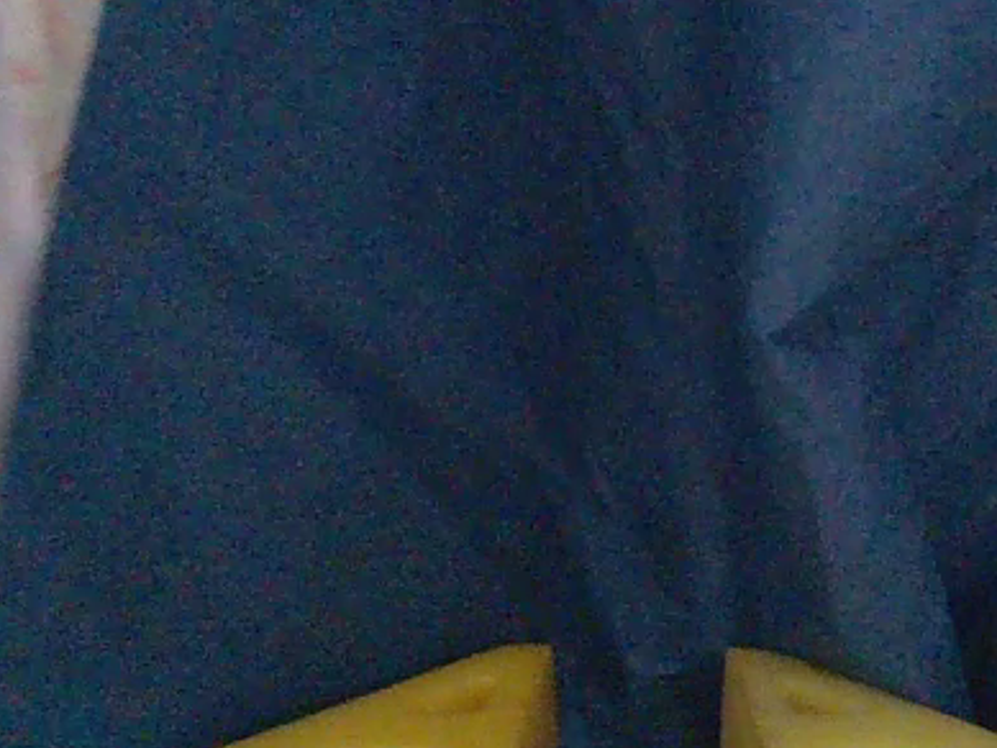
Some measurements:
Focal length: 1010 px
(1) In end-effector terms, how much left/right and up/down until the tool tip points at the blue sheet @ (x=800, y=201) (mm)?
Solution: Right: 12 millimeters, up: 47 millimeters.
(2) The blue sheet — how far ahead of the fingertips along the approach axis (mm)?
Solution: Approximately 6 millimeters.
